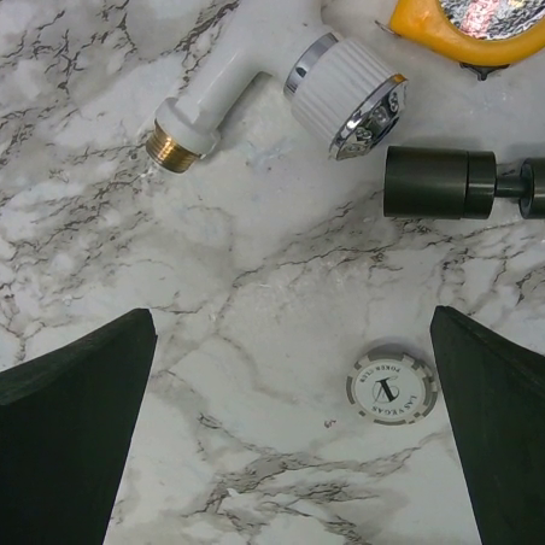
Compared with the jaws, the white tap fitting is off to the right.
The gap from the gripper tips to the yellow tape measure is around 4.7 inches.
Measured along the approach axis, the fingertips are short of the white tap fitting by 2.4 inches.
